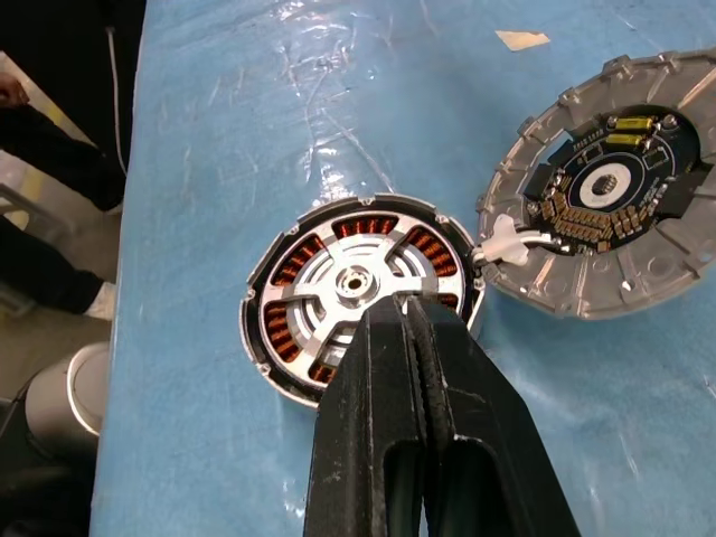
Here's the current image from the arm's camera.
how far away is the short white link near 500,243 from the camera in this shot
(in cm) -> about 15.7 cm
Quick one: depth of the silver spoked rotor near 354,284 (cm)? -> about 17.3 cm
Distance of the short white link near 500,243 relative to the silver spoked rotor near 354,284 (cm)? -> about 5.6 cm
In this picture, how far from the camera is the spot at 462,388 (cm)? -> about 6.7 cm
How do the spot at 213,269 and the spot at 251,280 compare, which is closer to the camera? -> the spot at 251,280
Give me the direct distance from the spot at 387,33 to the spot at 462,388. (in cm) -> about 31.8 cm
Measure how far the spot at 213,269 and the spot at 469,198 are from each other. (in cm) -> about 13.5 cm
